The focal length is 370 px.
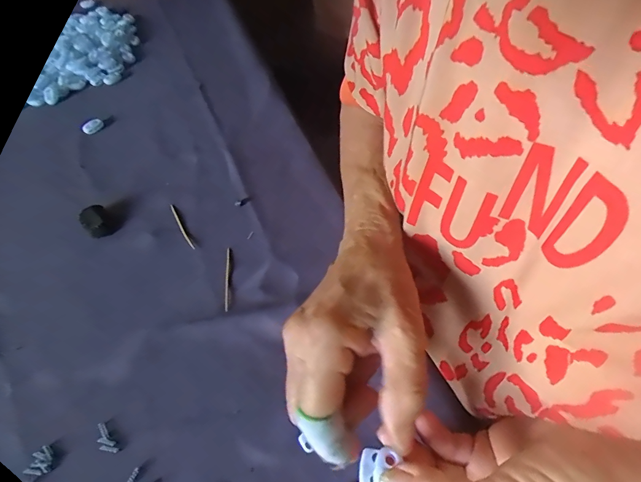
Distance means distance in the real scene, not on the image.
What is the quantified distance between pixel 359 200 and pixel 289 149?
179mm

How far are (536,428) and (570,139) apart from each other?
14.1 cm

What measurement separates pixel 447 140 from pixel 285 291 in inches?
6.66

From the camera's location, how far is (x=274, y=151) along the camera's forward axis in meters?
0.402

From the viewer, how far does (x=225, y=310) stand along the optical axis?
0.945ft

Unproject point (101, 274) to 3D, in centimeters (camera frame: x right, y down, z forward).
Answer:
(-18.6, 2.8, 31.6)

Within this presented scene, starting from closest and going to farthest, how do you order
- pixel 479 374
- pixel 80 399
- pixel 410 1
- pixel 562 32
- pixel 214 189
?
pixel 562 32, pixel 410 1, pixel 479 374, pixel 80 399, pixel 214 189

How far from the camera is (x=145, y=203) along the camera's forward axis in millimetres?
353

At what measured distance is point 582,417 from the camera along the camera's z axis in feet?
0.559

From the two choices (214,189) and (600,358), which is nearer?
(600,358)

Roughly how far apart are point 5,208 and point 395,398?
0.420 metres

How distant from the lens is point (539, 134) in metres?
0.150

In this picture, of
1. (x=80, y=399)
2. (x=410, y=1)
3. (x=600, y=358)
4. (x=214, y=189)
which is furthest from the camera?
(x=214, y=189)

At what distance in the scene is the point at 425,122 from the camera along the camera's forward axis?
0.190 m

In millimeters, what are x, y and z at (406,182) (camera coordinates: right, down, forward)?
(49, -33, 212)

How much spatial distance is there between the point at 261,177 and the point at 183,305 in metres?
0.150

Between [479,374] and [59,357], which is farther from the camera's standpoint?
[59,357]

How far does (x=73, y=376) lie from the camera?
267 mm

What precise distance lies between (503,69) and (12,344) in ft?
1.195

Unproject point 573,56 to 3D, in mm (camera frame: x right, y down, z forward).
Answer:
(86, -63, 127)

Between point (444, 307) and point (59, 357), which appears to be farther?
point (59, 357)

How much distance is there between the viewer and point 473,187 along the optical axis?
0.184 m

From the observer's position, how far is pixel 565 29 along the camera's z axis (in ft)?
0.411
